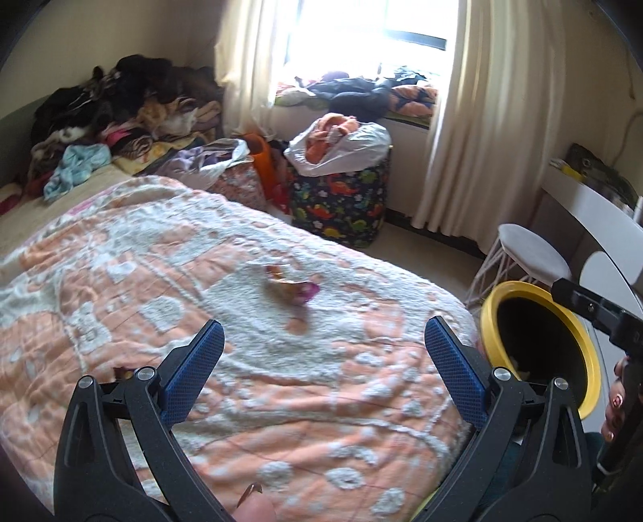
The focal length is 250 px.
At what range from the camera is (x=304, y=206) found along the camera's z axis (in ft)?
4.07

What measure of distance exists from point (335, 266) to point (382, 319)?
10.2 cm

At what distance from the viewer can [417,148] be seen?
47.19 inches

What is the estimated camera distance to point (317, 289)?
0.927 feet

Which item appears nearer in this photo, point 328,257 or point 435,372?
point 435,372

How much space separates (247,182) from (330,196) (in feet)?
1.69

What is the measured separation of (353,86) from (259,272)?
1.42 m

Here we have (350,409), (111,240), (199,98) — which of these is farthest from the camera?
(199,98)

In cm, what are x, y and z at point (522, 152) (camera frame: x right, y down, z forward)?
(97.4, -50.1, 82.0)

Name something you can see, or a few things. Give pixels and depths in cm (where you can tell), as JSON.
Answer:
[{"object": "white desk", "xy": [595, 209]}, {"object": "peach-and-white textured bedspread", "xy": [201, 281], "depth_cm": 28.1}, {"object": "small crumpled pink-and-orange wrapper", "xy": [291, 287], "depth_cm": 28.1}]

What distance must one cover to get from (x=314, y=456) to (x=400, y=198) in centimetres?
141.6

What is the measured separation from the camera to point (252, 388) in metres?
0.19

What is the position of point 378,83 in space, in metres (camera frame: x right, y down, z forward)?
(0.343, -1.023, 1.179)

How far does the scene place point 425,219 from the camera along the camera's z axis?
4.149 feet

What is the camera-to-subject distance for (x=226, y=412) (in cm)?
16.5

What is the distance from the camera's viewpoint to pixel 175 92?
1074mm

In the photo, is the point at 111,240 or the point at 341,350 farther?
the point at 111,240

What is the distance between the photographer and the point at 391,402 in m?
0.19
